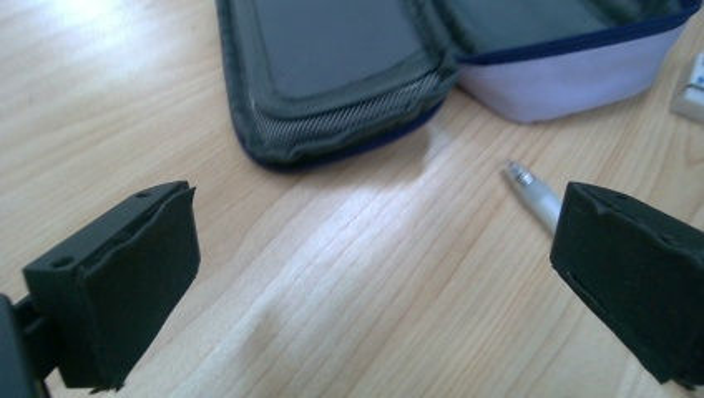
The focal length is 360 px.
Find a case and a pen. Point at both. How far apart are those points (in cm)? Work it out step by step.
Case: at (346, 68), depth ≈ 16.5 cm
Pen: at (542, 201), depth ≈ 15.2 cm
Difference in the image plane ≈ 10.3 cm
Depth difference = 16.5 - 15.2 = 1.3 cm
Straight-line distance = √(difference in the image plane² + depth difference²) = √(10.3² + 1.3²) = 10.4 cm
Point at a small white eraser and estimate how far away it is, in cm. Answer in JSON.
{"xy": [684, 106], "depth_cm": 18.6}
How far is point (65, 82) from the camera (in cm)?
18.8
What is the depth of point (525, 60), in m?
0.161
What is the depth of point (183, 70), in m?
0.195
